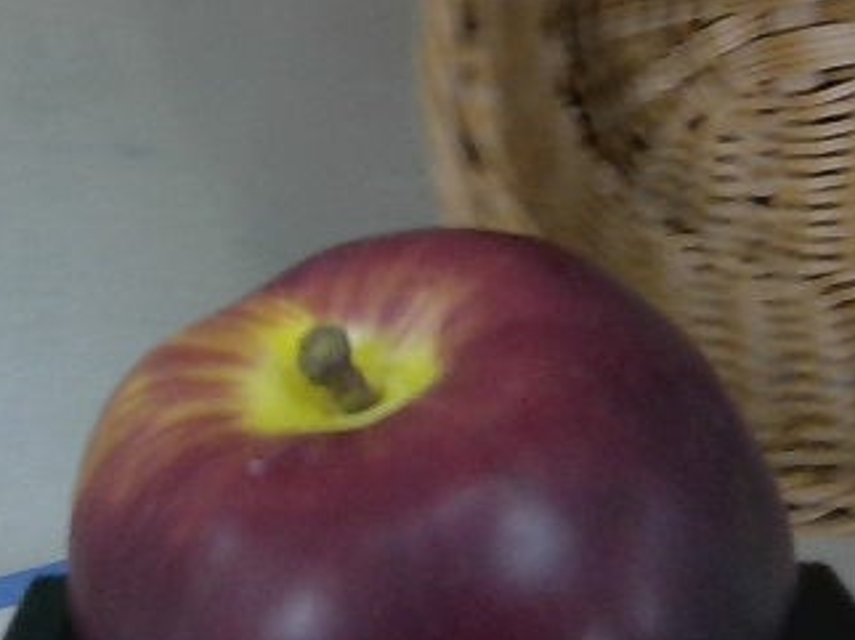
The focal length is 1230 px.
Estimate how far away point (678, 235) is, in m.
0.308
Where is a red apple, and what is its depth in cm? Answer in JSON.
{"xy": [428, 521], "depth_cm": 11.7}
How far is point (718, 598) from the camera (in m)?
0.122
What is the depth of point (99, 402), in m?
0.335
